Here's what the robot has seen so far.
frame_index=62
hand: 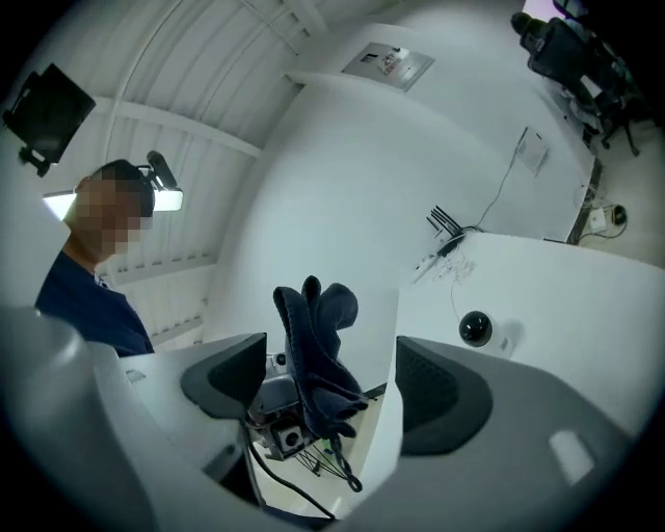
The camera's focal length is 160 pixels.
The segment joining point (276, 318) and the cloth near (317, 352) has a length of 6.2 feet.
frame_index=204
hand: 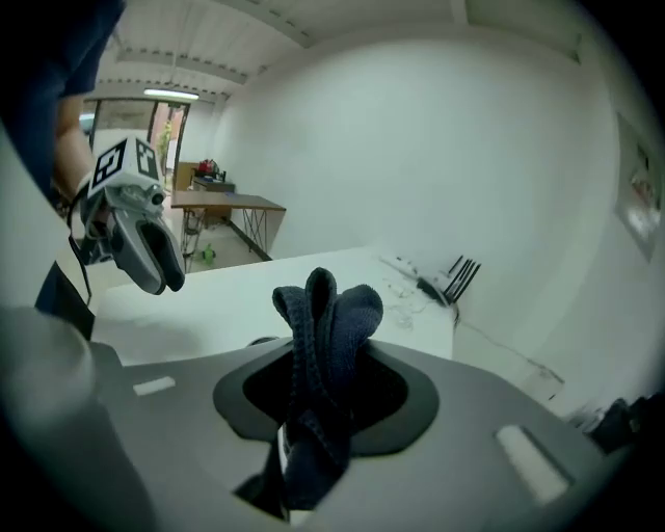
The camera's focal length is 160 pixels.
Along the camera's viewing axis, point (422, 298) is 1.9 feet out.
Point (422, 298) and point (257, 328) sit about 2.0 feet from each other.
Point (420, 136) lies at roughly 2.3 feet from the camera.
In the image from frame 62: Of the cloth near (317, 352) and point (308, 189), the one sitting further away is point (308, 189).
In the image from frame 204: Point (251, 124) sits 5.5 feet from the camera.
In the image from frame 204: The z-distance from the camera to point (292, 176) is 4.6 feet.
